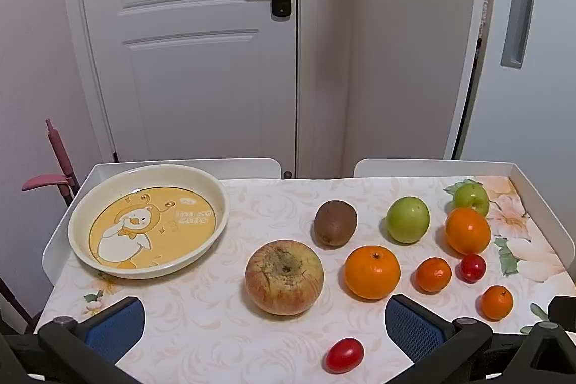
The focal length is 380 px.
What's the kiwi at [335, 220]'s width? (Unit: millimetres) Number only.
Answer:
51
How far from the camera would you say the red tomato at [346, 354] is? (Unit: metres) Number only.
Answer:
0.298
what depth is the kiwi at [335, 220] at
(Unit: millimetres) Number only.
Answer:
421
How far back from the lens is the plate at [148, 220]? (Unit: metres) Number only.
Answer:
0.463
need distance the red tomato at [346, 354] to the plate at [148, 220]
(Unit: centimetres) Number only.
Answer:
29.5
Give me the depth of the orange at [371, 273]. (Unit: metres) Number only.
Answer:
0.352
